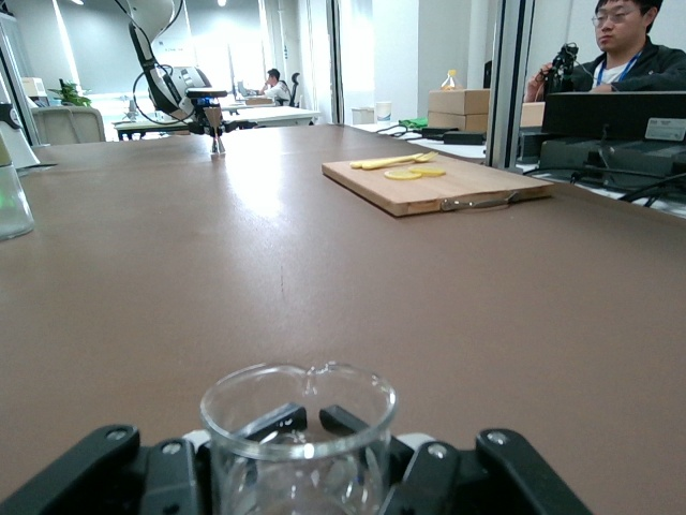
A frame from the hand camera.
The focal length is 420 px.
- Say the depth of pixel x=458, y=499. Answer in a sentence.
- In this image, the depth of pixel x=458, y=499 is roughly 0.095 m.
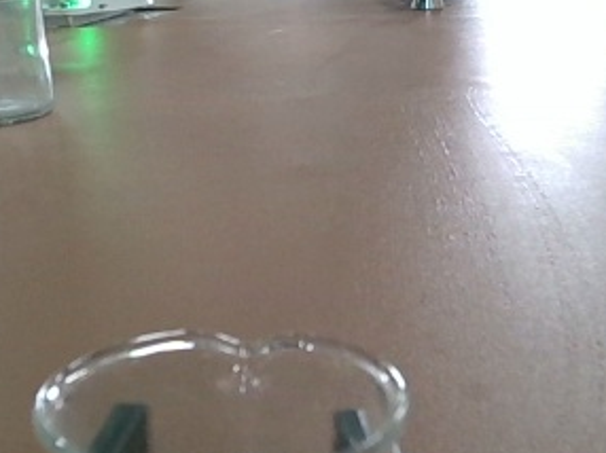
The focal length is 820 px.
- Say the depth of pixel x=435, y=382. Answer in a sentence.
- In this image, the depth of pixel x=435, y=382 is roughly 0.224 m.
